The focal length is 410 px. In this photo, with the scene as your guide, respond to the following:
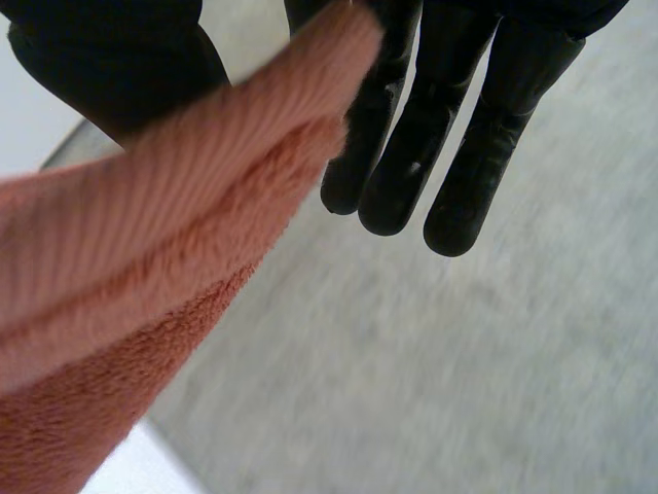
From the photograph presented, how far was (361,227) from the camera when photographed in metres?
0.72

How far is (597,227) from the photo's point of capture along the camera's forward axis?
25.18 inches

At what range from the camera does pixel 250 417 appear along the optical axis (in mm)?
695

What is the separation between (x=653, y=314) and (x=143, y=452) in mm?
833

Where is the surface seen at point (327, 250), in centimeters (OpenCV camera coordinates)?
(0.4, 1.2, 72.7)

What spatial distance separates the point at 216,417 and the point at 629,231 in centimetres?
74.7

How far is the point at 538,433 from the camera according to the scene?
59.9 cm

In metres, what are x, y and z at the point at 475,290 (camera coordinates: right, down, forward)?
(0.245, 0.077, 0.660)

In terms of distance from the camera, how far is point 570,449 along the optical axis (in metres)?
0.59

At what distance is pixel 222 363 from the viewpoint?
0.72 meters

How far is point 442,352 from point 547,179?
336 mm

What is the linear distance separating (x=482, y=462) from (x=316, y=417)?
0.27 m

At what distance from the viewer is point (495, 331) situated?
0.64 meters

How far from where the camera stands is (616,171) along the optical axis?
0.65m

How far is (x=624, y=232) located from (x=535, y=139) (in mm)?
203

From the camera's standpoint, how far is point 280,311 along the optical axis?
0.72 m

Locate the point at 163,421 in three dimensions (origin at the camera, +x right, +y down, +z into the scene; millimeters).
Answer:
(-291, 321, 726)

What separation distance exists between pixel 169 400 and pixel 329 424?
0.30 metres
